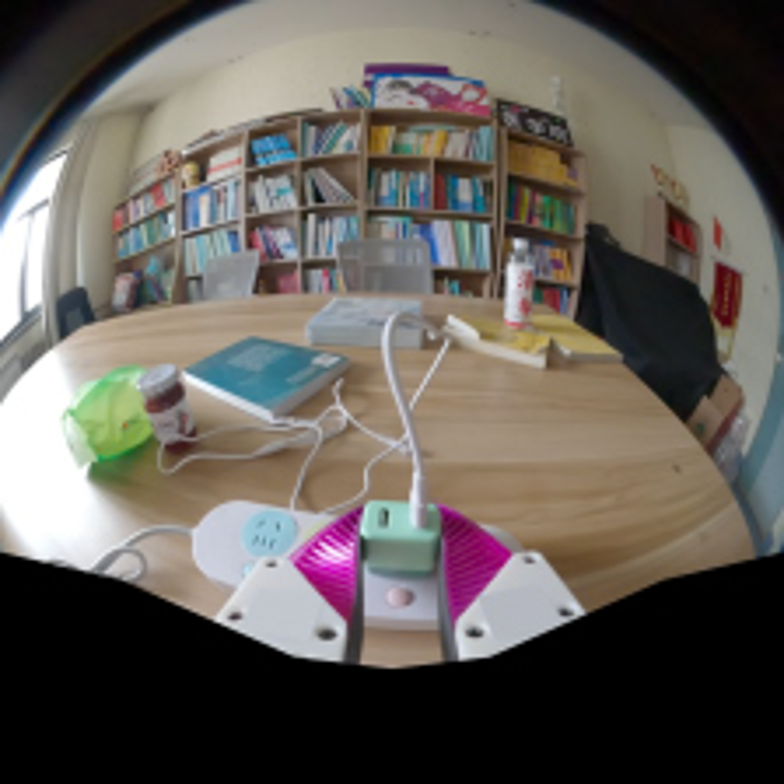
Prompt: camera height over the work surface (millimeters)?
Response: Roughly 211 millimetres.

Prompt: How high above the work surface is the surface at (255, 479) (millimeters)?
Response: Roughly 0 millimetres.

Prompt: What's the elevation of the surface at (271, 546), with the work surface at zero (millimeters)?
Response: Roughly 31 millimetres.

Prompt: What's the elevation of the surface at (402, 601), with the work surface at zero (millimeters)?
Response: Roughly 31 millimetres.

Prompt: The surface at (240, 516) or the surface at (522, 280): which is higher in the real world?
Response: The surface at (522, 280).

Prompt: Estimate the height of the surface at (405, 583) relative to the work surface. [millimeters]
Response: Roughly 30 millimetres.

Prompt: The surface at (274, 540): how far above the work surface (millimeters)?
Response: Roughly 31 millimetres.

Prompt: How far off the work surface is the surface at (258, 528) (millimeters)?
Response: Roughly 31 millimetres.

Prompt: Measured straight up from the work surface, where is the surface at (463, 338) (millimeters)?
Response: Roughly 19 millimetres.

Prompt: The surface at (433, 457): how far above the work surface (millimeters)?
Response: Roughly 0 millimetres.

